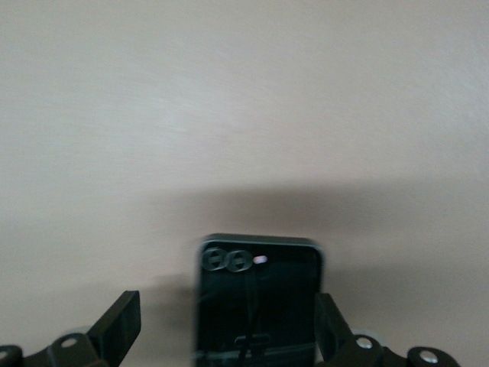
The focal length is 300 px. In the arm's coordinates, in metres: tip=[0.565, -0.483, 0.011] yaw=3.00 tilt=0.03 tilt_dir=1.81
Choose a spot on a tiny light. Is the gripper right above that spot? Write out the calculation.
Tiny light: pixel (260, 260)
Spot straight below the gripper: (228, 298)
Error right in the picture: about 0.019 m
Error up in the picture: about 0.021 m
Picture right, in the arm's axes = (cos(yaw), sin(yaw)) = (cos(3.00), sin(3.00)) = (-0.990, 0.141)
Picture up, in the arm's axes = (-sin(yaw), cos(yaw)) = (-0.141, -0.990)
Move = error right * picture right + error up * picture up = 0.019 * (-0.990, 0.141) + 0.021 * (-0.141, -0.990) = (-0.022, -0.018) m
Goal = tip + move = (0.565, -0.483) + (-0.022, -0.018) = (0.543, -0.501) m
Length of the move = sqrt((-0.022)^2 + (-0.018)^2) = 0.028 m
Lined up (within 0.02 m)? 0.028 >= 0.02, so no
